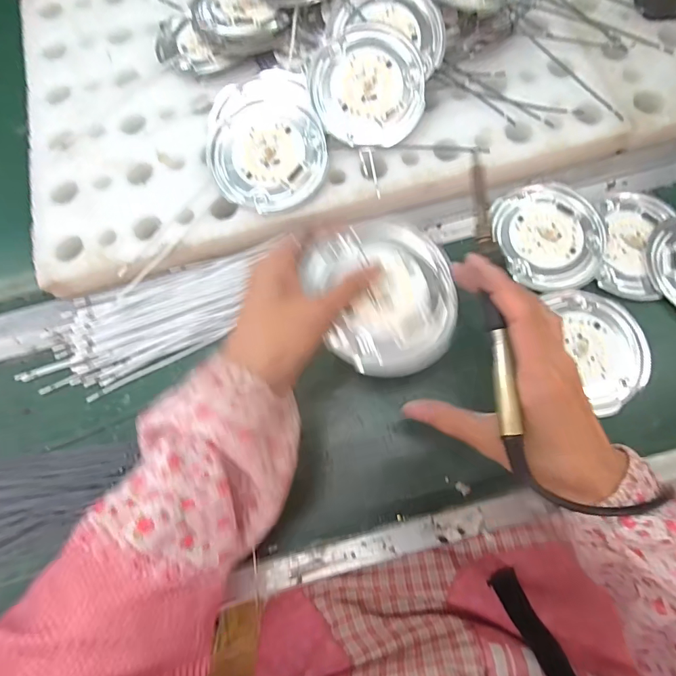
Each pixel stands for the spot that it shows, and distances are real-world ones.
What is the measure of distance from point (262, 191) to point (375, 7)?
200 millimetres

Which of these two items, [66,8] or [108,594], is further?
[66,8]

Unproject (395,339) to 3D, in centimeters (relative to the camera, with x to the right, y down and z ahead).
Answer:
(3.8, 0.0, 27.6)

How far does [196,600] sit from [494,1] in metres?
0.519

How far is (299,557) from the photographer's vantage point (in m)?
0.324

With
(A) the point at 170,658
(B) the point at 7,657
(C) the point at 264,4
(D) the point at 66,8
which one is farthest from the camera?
(D) the point at 66,8

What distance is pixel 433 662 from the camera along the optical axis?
36.2 cm

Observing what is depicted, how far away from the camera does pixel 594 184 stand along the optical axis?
39.2cm

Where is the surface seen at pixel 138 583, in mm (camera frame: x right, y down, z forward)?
(-100, 123, 225)

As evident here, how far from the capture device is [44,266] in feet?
1.225

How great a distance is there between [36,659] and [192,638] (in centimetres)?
7.4

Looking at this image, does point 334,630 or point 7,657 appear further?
point 334,630

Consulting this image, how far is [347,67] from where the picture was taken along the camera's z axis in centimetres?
36.9

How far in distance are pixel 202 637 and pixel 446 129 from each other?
0.430 meters

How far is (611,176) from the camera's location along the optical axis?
394 mm

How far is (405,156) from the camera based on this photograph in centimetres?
37.8

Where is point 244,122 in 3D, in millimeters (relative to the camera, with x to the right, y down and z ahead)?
(-83, -195, 376)

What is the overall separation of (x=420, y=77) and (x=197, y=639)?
0.450 m

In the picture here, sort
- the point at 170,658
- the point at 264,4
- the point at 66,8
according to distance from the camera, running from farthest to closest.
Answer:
the point at 66,8 → the point at 264,4 → the point at 170,658

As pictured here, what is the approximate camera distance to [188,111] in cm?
41.3

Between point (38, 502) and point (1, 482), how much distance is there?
36mm

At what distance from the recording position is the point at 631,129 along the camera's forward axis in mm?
371

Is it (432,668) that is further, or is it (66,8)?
(66,8)
